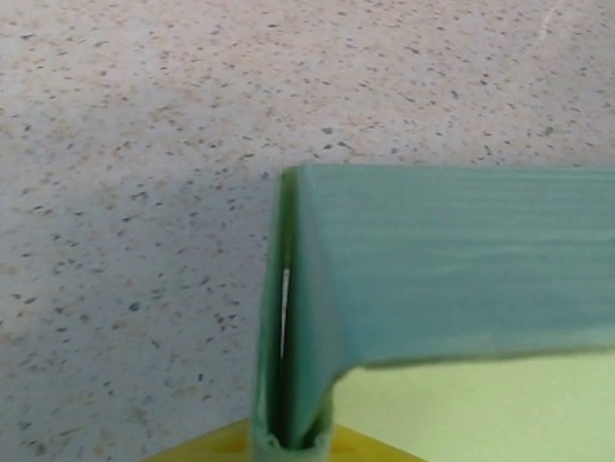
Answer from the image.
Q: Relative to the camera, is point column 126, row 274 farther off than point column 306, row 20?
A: No.
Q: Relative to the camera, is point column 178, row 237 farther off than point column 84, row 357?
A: Yes.
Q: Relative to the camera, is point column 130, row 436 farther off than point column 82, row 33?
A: No.
